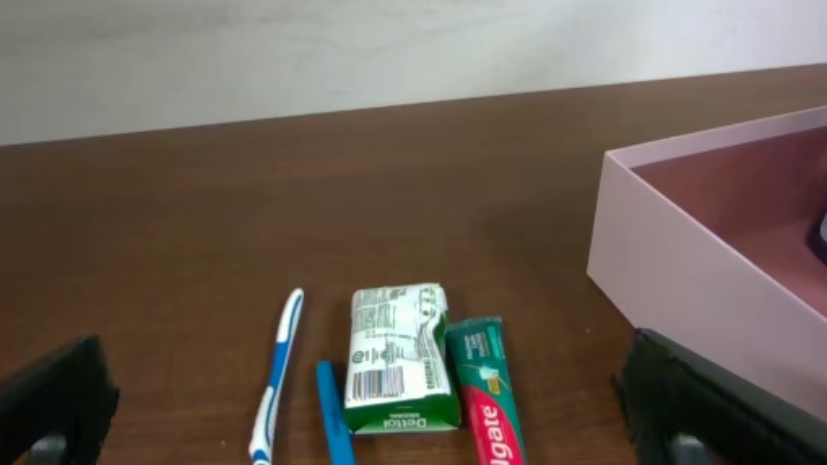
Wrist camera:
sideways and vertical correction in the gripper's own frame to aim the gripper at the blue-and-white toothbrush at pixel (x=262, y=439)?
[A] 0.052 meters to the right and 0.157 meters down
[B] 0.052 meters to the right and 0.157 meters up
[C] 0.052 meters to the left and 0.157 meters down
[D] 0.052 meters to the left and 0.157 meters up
C
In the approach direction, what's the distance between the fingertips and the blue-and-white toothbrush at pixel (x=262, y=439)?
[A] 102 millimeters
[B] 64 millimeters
A
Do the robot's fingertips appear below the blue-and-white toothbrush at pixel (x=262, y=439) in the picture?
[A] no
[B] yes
A
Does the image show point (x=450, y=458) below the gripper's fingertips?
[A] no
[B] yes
B
